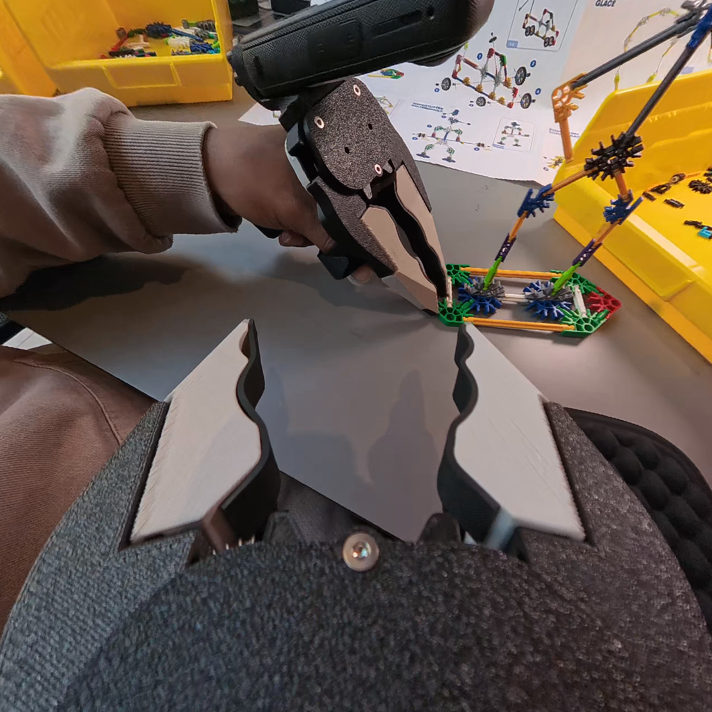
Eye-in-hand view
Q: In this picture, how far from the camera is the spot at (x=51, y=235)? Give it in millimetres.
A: 214
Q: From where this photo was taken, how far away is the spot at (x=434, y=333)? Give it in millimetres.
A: 248
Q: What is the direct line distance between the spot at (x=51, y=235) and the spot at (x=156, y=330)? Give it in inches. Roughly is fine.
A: 3
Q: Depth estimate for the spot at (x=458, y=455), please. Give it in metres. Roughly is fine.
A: 0.07
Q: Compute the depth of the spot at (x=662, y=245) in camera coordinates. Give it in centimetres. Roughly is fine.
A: 22
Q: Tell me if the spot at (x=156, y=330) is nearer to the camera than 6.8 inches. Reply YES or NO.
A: NO
